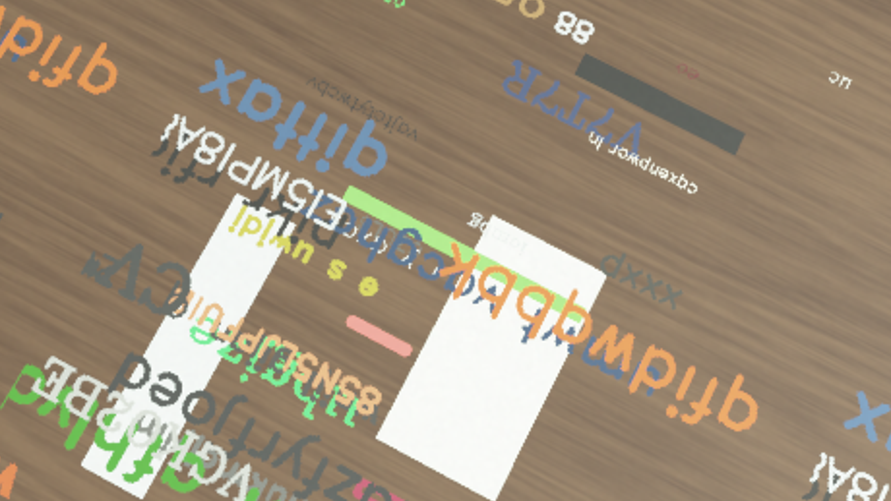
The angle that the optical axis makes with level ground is 76 degrees.
